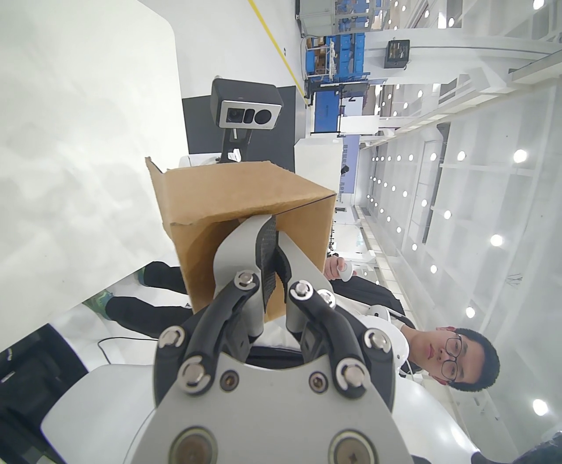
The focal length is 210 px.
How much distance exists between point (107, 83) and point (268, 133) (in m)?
0.80

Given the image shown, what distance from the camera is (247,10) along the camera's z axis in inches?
89.54

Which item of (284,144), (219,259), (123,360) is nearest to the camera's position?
(219,259)

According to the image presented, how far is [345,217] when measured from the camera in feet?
24.01

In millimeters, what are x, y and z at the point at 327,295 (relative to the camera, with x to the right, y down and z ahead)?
(23, 26, 89)

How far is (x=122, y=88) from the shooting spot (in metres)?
0.41

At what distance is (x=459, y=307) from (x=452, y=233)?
5.860 feet

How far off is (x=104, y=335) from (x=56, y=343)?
150mm

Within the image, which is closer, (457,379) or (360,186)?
(457,379)

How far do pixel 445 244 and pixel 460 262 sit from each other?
2.085ft

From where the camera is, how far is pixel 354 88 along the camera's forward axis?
586.2cm

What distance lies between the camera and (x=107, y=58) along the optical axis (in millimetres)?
376

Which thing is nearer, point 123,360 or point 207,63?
point 123,360

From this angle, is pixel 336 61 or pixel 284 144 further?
pixel 336 61

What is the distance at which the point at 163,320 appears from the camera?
89.7 centimetres

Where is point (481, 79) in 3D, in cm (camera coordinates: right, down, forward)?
(460.5, -345.1, 413.9)

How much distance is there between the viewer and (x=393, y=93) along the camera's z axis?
245.17 inches

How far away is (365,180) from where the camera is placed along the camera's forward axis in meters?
7.58

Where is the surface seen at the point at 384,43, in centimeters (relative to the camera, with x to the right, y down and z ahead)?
(287.2, -498.0, 507.8)

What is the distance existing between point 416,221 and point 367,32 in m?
5.38

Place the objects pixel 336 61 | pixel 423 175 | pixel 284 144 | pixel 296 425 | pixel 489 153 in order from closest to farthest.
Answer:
pixel 296 425
pixel 284 144
pixel 489 153
pixel 336 61
pixel 423 175

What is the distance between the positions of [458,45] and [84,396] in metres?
7.60

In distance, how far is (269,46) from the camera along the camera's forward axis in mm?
3064
